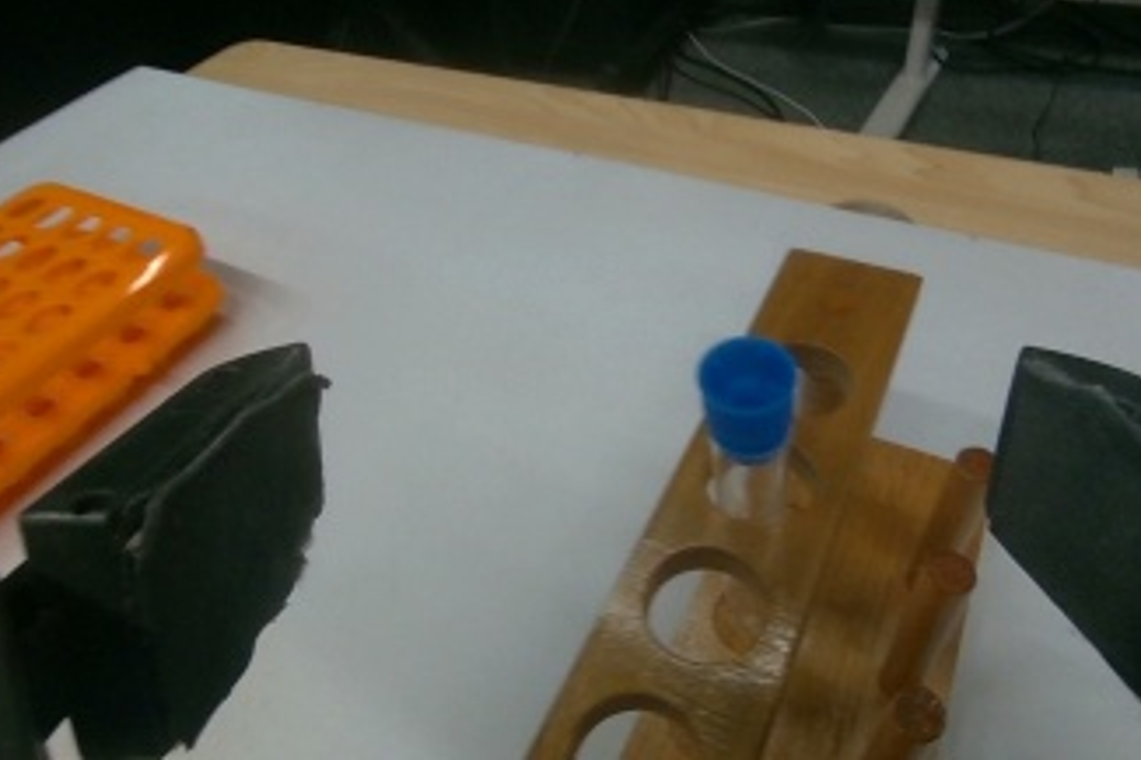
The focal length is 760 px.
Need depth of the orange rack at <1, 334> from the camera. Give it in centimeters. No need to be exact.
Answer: 29 centimeters, roughly.
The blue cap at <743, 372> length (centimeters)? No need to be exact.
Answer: 2 centimeters.
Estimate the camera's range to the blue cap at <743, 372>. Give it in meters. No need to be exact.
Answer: It's roughly 0.13 meters from the lens.
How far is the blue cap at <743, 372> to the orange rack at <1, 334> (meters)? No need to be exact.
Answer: ~0.30 meters
